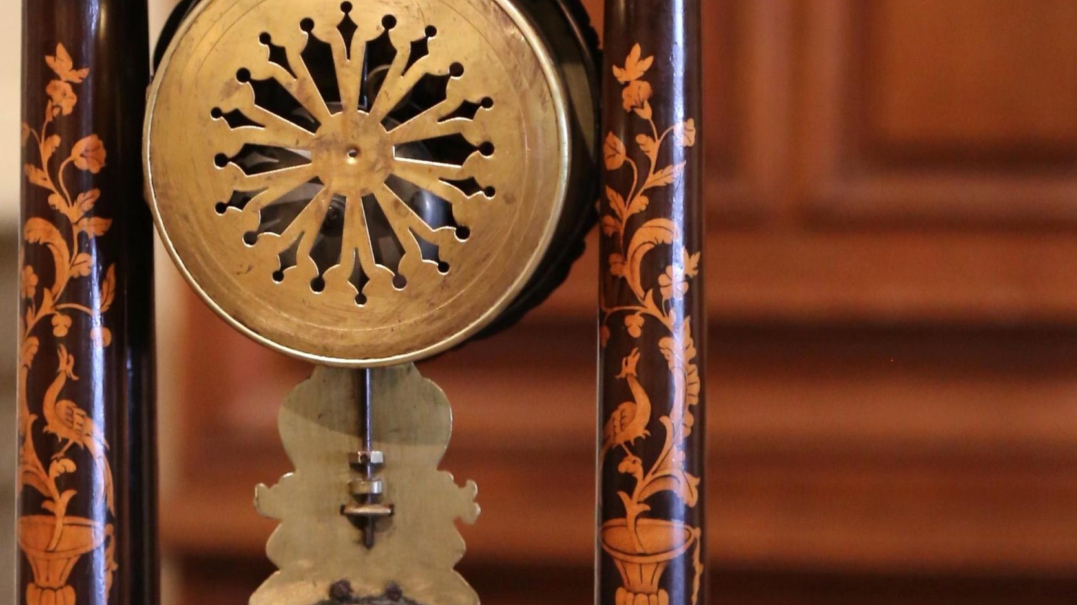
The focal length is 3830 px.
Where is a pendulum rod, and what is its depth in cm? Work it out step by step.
Position in the image: (367, 472)
Opposite edges: (365, 369), (367, 545)
Apparent size = sqrt((367 - 365)^2 + (545 - 369)^2) = 176 px
Actual size ≈ 5.1 cm
Distance = focal length * actual size / apparent size = 3830 * 5.1 / 176 = 111.0 cm
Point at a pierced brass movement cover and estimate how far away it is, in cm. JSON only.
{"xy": [361, 150], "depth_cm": 105.5}
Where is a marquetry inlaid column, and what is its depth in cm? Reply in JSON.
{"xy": [656, 422], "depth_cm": 105.6}
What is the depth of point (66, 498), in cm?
107.2
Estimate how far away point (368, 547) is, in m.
1.10
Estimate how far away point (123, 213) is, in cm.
107.6
